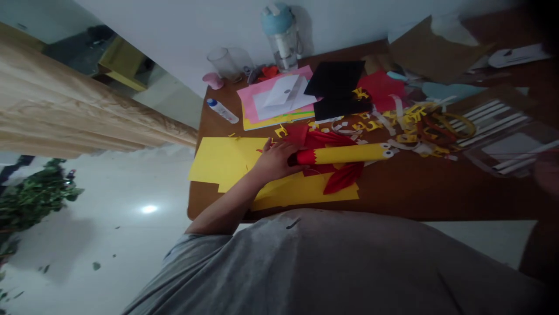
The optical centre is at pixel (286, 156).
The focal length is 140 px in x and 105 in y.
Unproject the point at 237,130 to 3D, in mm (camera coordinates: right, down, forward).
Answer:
(-173, -120, 482)

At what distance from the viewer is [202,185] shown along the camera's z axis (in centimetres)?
44.6

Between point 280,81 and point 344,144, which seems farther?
point 280,81

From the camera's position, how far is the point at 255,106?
0.498m

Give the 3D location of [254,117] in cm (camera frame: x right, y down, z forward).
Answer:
(-11.5, -18.2, 48.3)

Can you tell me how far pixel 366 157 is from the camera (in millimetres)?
322

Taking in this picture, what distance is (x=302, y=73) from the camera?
480 mm

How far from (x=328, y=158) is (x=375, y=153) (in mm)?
105

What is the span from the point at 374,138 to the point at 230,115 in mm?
451

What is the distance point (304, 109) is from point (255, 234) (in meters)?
0.454

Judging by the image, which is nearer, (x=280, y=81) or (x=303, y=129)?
(x=303, y=129)

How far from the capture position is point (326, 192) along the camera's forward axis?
0.357 metres

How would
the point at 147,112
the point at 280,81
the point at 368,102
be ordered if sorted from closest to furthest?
the point at 368,102, the point at 280,81, the point at 147,112

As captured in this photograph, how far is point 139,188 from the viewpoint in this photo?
197.2 cm

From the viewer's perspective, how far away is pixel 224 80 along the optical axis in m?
0.572

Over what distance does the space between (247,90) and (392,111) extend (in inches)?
19.24

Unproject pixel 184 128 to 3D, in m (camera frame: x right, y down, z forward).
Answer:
(-0.569, -0.208, 0.765)

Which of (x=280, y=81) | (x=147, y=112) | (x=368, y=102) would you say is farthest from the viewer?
(x=147, y=112)

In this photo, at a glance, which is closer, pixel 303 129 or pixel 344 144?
pixel 344 144

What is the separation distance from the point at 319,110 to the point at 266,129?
7.49 inches

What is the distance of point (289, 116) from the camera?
45.5 cm

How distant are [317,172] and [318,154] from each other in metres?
0.067

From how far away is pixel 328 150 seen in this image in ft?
1.093
